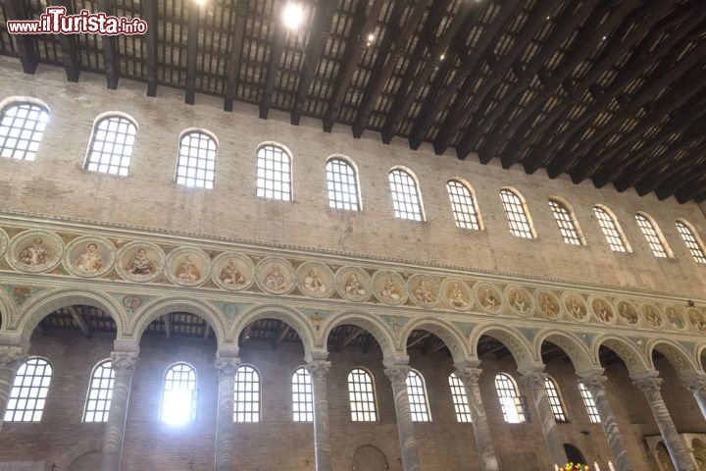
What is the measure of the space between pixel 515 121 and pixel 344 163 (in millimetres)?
6949

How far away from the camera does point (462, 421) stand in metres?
20.7

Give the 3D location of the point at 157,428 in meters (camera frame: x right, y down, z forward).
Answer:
(-6.85, 6.75, 16.80)

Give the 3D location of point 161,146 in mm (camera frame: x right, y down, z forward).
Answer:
(-6351, -2940, 15883)

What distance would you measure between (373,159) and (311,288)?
21.7 feet

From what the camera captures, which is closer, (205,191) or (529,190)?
(205,191)

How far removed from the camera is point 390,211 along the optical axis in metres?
17.9

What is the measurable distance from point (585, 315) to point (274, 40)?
15.0 meters

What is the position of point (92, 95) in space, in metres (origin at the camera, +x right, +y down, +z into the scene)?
(-8.71, -4.68, 16.05)

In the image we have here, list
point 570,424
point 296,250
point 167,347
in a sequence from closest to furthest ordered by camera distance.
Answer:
point 296,250, point 167,347, point 570,424

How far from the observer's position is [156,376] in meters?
17.7

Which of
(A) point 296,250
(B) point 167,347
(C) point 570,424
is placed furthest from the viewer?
(C) point 570,424

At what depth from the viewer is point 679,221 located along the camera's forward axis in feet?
80.2

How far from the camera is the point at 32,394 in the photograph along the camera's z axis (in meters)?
16.1

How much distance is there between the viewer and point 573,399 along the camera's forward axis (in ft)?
75.6

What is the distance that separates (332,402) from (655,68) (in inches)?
721

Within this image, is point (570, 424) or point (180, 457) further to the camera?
point (570, 424)

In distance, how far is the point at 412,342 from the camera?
19.3 m

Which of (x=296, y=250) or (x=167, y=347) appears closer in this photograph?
(x=296, y=250)

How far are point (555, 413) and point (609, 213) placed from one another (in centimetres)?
975

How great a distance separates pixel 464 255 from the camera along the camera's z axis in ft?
58.8

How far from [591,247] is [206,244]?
15.9 meters

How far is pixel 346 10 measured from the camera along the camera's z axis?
15398mm
